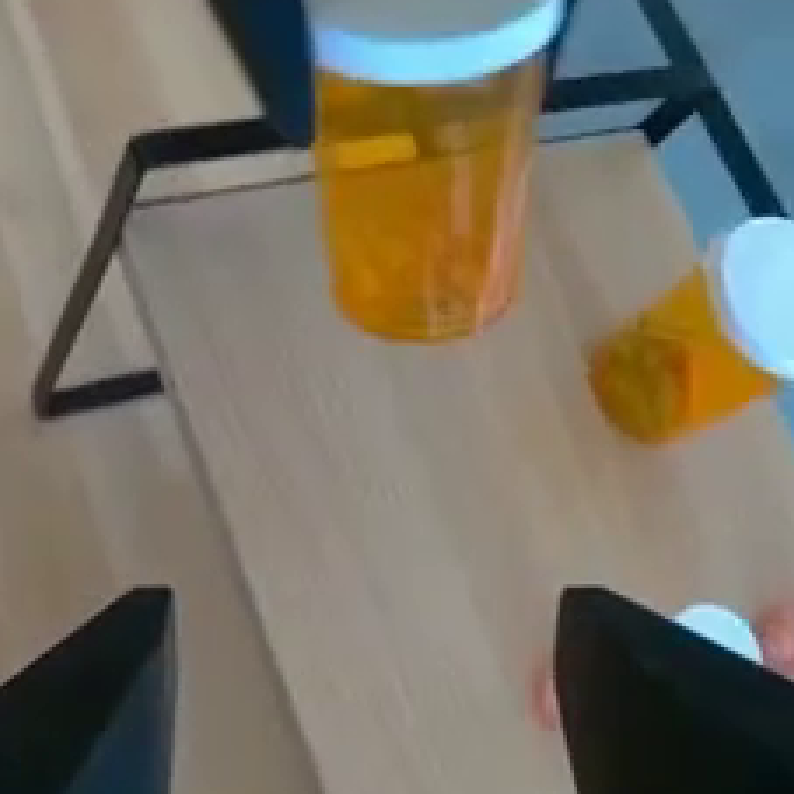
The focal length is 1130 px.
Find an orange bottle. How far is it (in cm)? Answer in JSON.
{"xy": [431, 134], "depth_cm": 19.0}
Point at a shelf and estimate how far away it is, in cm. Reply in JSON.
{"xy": [330, 536], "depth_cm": 30.4}
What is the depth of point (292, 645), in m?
0.290
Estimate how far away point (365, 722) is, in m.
0.288
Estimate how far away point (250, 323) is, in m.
0.319
